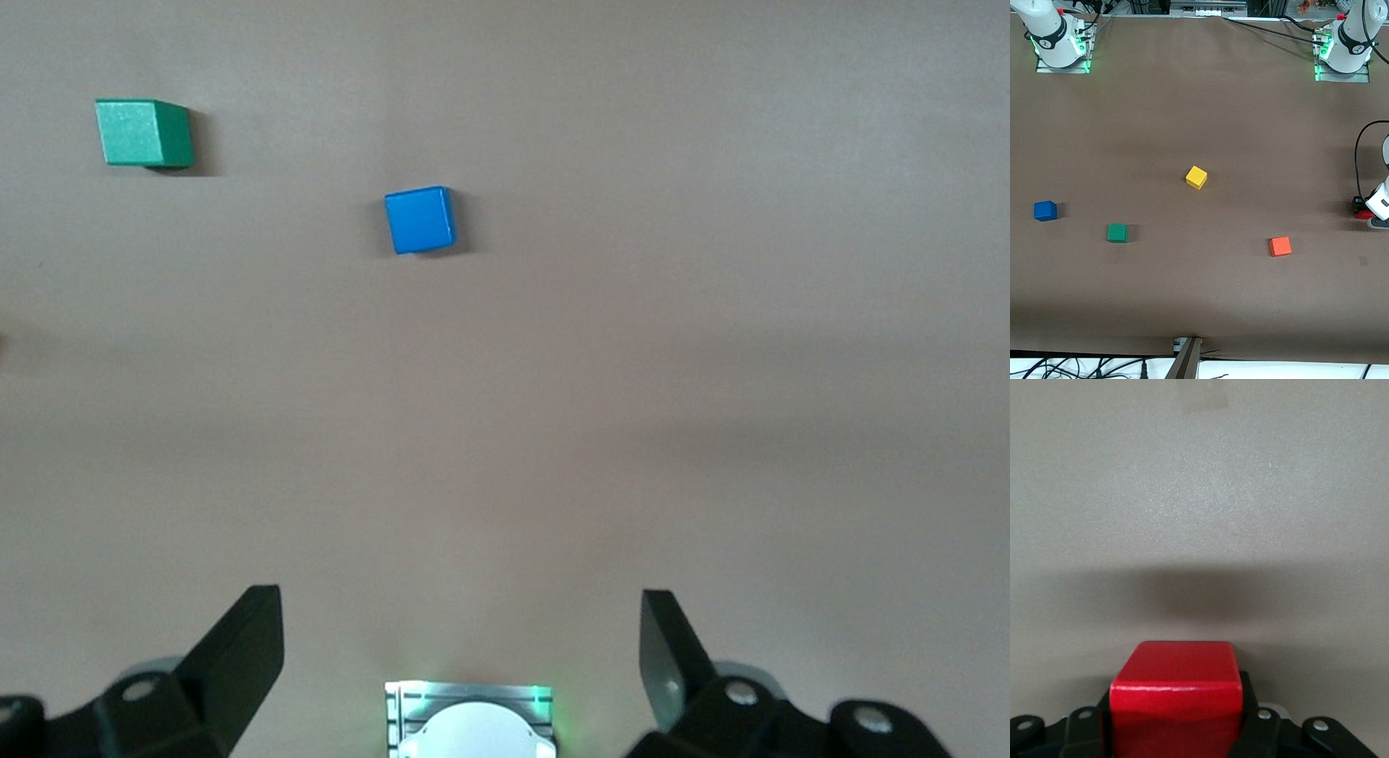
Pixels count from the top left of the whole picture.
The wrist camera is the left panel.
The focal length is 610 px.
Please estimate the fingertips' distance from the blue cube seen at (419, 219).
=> The gap is 0.407 meters.
